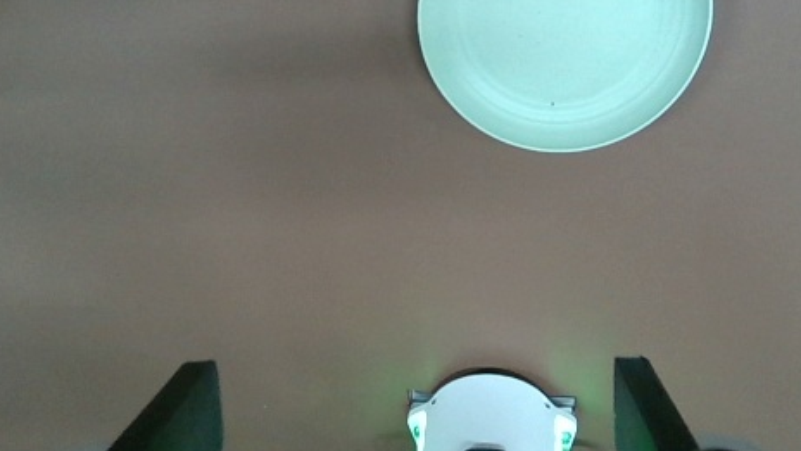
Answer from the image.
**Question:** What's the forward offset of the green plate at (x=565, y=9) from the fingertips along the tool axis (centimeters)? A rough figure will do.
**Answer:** Still 38 cm.

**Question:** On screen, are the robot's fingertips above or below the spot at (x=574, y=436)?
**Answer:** In the image, the robot's fingertips are above the spot at (x=574, y=436).

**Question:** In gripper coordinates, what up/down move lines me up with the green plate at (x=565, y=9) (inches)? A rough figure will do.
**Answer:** It's 4 in up.

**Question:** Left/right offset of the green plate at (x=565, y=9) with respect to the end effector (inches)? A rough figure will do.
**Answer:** About 4 in to the right.

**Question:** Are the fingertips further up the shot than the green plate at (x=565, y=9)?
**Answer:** No.

